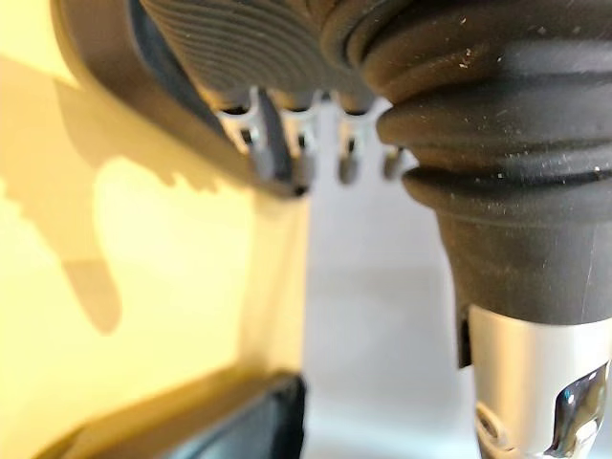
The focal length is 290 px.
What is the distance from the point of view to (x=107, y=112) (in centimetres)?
14.0

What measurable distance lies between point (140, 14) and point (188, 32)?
0.07m

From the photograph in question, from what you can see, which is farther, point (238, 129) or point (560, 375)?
point (238, 129)

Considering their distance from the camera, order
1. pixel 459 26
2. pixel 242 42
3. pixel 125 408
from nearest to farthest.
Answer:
pixel 459 26
pixel 242 42
pixel 125 408

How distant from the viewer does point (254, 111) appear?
125 millimetres

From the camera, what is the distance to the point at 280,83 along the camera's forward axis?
3.74 inches

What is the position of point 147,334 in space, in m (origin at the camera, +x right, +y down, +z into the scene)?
(-0.092, 0.053, 0.162)

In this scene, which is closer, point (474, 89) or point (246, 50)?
point (474, 89)

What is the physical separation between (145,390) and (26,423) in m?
0.06

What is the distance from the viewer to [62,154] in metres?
0.12

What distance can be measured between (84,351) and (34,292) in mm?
35

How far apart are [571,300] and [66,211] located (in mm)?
167

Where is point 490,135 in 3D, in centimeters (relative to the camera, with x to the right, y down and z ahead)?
(2.8, -1.6, 4.6)

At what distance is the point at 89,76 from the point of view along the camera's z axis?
0.13m

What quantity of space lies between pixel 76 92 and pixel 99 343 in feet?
0.37

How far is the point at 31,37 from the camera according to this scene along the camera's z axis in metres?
0.11

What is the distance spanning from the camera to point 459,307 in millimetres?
66

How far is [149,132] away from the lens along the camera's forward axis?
0.16m

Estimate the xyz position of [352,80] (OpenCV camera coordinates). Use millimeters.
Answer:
(12, -49, 91)

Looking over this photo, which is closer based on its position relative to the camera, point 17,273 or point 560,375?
point 560,375

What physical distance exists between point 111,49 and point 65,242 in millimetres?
83

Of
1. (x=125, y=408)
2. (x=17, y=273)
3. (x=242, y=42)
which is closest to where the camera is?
(x=242, y=42)

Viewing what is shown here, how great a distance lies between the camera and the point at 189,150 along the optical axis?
0.19m
